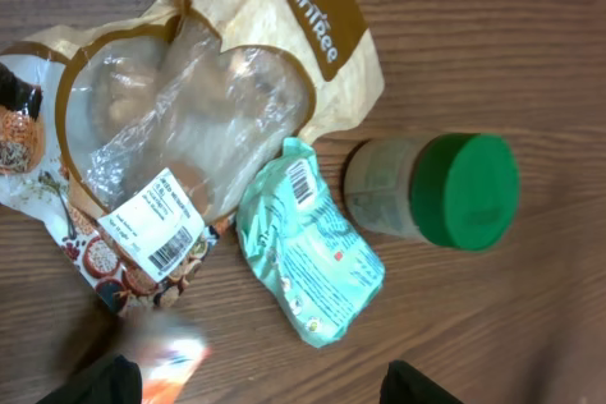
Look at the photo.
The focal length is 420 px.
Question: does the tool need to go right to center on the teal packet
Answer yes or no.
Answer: yes

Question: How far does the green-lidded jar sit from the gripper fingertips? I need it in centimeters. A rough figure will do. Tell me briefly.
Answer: Distance from the fingertips to the green-lidded jar: 17 centimetres.

